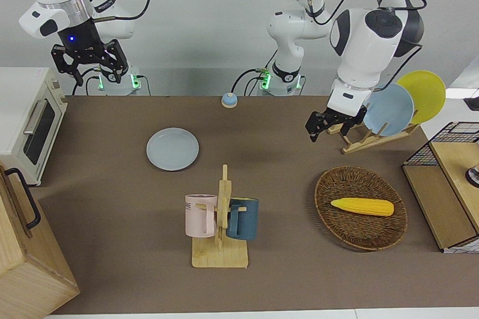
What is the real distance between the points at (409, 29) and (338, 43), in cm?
14.0
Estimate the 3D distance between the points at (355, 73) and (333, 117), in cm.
14.6
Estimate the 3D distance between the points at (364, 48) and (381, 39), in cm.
3.0
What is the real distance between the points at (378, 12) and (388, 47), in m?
0.070
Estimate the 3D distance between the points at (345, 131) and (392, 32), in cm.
32.0
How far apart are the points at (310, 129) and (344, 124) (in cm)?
12.1
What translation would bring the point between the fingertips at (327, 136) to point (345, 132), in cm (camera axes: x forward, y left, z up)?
-1.1, -4.6, 1.0
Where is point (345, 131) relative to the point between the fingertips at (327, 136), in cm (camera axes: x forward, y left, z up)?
-1.5, -4.5, 1.3
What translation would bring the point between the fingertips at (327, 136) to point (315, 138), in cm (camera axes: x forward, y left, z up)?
-2.9, 4.2, -0.7
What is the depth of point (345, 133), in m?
0.829
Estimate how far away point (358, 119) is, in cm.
79.1
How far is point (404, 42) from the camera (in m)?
0.641
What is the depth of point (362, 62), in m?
0.602
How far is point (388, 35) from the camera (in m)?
0.556
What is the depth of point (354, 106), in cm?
64.0
